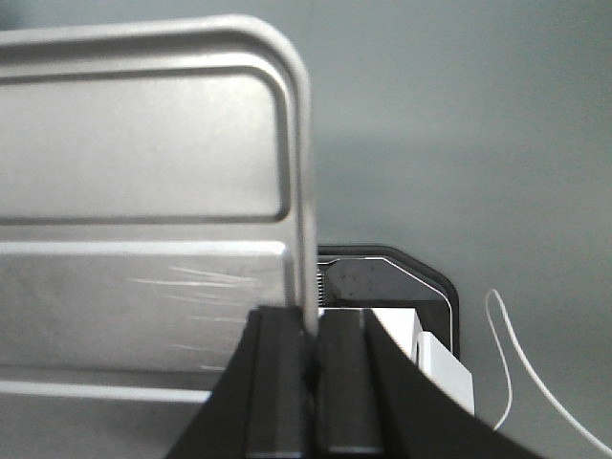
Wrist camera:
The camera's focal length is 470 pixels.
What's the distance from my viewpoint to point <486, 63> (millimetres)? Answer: 897 mm
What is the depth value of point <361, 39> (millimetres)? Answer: 956 mm
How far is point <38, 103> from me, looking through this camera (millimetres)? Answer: 127 mm
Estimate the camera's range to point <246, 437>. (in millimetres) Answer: 75 mm
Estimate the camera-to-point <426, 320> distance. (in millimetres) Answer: 856 mm
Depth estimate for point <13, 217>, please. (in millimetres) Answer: 132 mm
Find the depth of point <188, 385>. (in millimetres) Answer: 134 mm
